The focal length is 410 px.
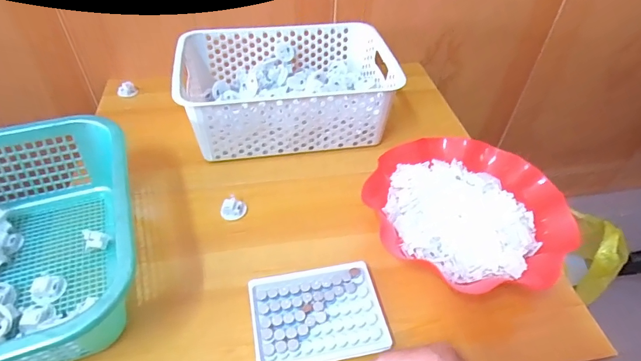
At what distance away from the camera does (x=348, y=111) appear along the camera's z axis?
57.5 centimetres

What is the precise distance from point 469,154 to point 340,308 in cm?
27.8

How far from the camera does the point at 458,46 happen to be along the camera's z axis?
0.845 meters

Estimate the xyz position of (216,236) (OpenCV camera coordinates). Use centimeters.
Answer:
(-13.0, 6.9, 50.4)

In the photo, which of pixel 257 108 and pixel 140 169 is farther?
pixel 140 169

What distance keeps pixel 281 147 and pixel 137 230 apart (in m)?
0.222

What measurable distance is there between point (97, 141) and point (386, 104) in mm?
383

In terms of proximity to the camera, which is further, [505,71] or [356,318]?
[505,71]

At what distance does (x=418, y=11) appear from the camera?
807 millimetres

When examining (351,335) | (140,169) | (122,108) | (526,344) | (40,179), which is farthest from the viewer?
(122,108)

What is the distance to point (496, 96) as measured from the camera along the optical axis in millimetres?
920

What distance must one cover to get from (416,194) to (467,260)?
0.100 metres

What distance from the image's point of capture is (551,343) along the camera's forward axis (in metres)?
0.437

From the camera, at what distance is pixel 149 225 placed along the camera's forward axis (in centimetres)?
51.4

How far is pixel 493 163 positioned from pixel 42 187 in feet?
1.944

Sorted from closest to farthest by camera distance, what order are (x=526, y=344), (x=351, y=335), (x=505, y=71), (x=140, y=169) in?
(x=351, y=335) → (x=526, y=344) → (x=140, y=169) → (x=505, y=71)

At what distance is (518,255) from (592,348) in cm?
11.7

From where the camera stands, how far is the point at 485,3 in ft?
2.600

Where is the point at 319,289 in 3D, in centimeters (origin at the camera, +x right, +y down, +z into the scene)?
(-0.1, 11.6, 43.1)

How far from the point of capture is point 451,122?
68.9 cm

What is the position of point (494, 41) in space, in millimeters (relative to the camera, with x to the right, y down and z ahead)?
(360, -287, 840)

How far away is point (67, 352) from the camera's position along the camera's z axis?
0.360 m
